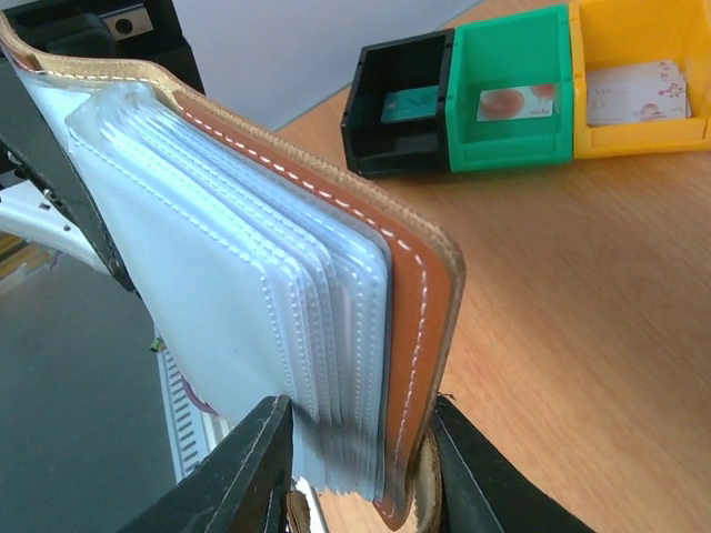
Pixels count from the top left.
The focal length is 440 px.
Looking through the camera, pixel (30, 220) is about fifteen inches away.
The estimated depth of pixel (606, 354) from the camera is fourteen inches.
The direct distance between pixel (30, 220) and pixel (663, 409) works out to twenty-one inches.
